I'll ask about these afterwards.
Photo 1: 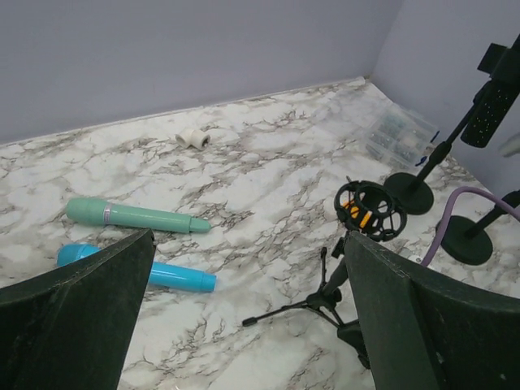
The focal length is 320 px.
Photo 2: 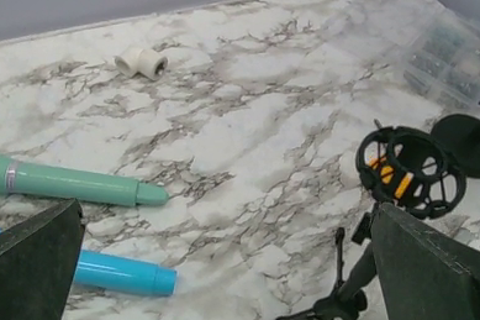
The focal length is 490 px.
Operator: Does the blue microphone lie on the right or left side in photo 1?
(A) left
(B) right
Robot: A
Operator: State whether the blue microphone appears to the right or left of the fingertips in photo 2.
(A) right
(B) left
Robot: B
